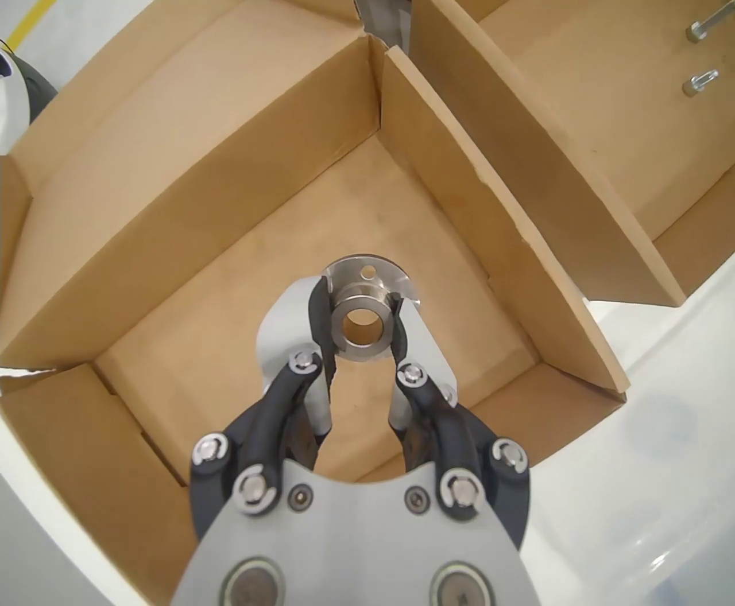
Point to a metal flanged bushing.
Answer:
[363, 310]

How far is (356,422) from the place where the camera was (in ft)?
0.68

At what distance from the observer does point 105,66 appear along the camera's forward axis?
9.13 inches

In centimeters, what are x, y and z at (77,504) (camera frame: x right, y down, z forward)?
(-18.2, 12.8, 15.8)

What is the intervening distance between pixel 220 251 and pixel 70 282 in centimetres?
8.9

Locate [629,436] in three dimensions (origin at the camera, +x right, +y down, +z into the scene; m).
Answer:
(0.211, 0.101, 0.197)

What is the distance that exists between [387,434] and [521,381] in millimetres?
104

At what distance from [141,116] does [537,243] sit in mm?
276

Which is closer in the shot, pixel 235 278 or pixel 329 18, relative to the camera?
pixel 329 18

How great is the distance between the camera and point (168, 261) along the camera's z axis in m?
0.18

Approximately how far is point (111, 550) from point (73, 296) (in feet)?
0.54

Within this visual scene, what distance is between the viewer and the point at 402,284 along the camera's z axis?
0.13 meters

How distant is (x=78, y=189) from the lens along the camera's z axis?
18.9cm

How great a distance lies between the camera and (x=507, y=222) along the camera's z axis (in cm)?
13.2

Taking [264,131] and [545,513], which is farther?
[545,513]

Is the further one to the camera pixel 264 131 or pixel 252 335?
pixel 252 335

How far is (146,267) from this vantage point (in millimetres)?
175

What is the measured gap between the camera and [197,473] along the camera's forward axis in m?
0.07
